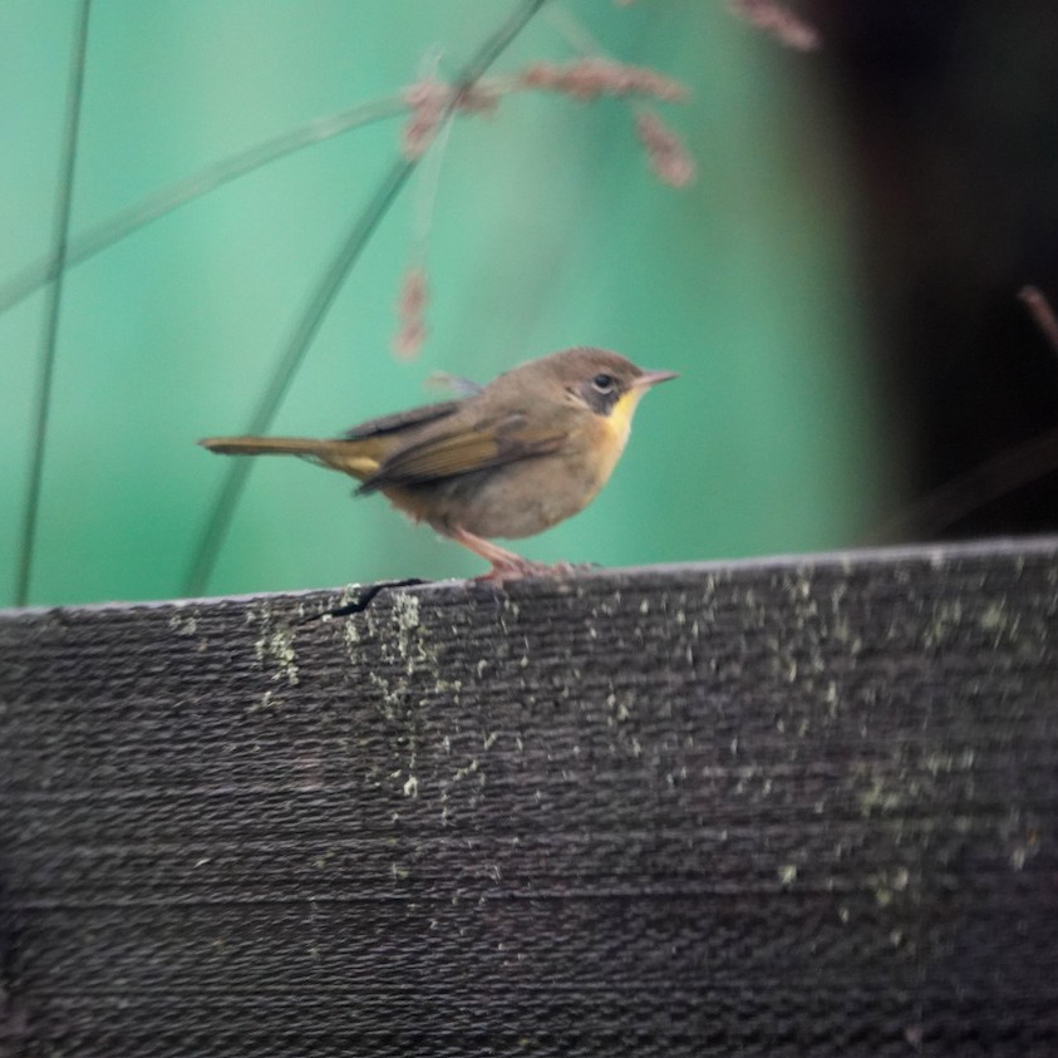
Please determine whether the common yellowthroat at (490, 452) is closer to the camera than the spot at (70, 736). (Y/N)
N

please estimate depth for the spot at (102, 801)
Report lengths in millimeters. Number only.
345

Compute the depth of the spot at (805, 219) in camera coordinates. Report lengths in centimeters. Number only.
55.4

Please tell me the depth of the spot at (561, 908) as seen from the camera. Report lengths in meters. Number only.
0.329

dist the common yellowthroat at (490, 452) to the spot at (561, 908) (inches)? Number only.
8.1

